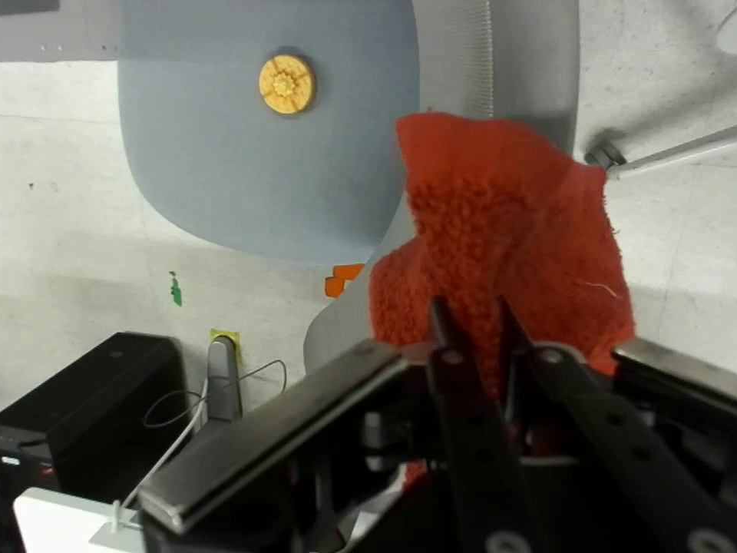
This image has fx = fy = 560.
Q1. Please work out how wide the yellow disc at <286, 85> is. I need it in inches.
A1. It's about 2.9 inches across.

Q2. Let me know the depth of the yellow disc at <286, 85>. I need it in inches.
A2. It's 28.0 inches away.

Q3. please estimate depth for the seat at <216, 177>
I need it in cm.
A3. I'd say 79.4 centimetres.

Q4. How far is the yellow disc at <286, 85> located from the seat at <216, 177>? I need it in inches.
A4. My estimate is 6.8 inches.

